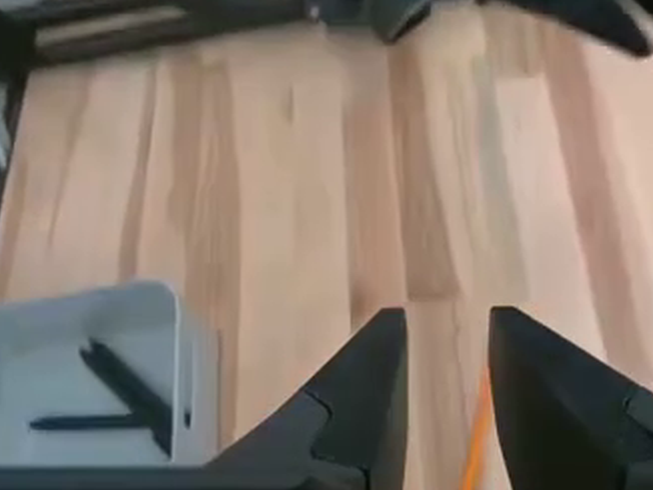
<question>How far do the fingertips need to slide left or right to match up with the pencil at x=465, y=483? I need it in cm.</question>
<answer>right 4.1 centimeters</answer>
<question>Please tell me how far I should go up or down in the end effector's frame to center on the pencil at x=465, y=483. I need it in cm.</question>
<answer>down 25.3 centimeters</answer>
